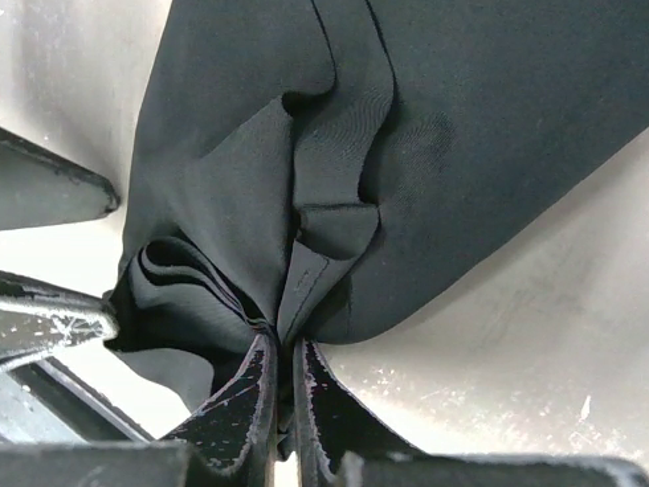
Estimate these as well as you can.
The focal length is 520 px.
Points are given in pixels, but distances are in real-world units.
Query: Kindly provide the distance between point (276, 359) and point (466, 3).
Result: 8.3 centimetres.
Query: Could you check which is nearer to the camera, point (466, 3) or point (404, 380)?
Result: Point (466, 3).
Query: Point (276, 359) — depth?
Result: 12.0 centimetres.
